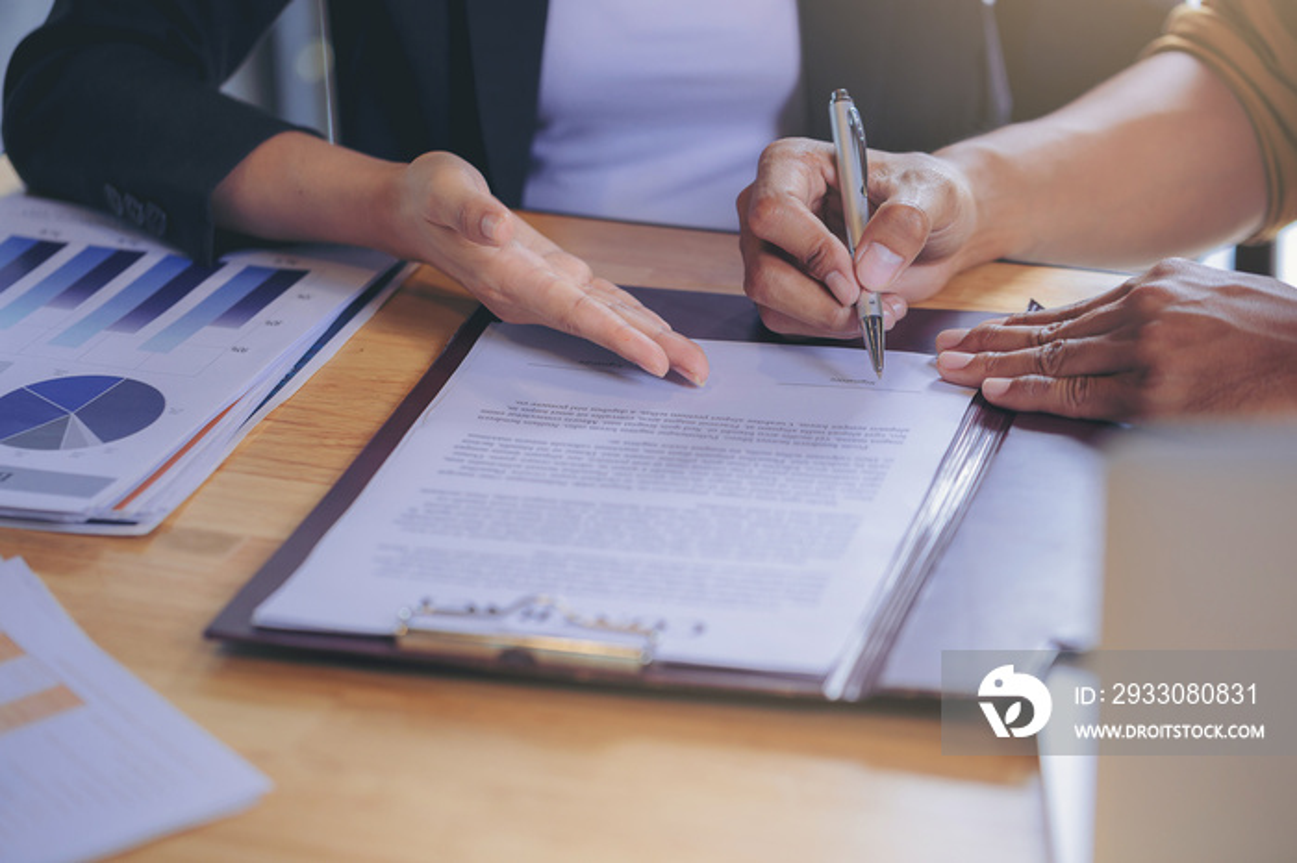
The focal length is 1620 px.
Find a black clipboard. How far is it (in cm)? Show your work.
Pixel: (629, 643)
Edges: (217, 615), (979, 482)
Size in the image = √((979 − 217)² + (615 − 482)²) = 774 px
Real size ≈ 26.9 cm
Distance = focal length × real size ÷ size in the image = 1620 × 26.9 ÷ 774 = 56.3 cm
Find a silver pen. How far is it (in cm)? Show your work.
Pixel: (855, 208)
Edges: (840, 89), (877, 375)
Size in the image = √((877 − 840)² + (375 − 89)²) = 288 px
Real size ≈ 13.4 cm
Distance = focal length × real size ÷ size in the image = 1620 × 13.4 ÷ 288 = 75.4 cm
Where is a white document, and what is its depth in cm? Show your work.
Pixel: (643, 497)
Edges: (260, 608), (932, 469)
Size in the image = √((932 − 260)² + (608 − 469)²) = 686 px
Real size ≈ 25.9 cm
Distance = focal length × real size ÷ size in the image = 1620 × 25.9 ÷ 686 = 61.2 cm
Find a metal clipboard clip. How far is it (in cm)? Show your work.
Pixel: (527, 636)
Edges: (397, 626), (656, 645)
Size in the image = √((656 − 397)² + (645 − 626)²) = 260 px
Real size ≈ 8.7 cm
Distance = focal length × real size ÷ size in the image = 1620 × 8.7 ÷ 260 = 54.2 cm
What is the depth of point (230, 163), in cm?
83.8
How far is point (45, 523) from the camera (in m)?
0.625
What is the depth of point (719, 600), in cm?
55.8
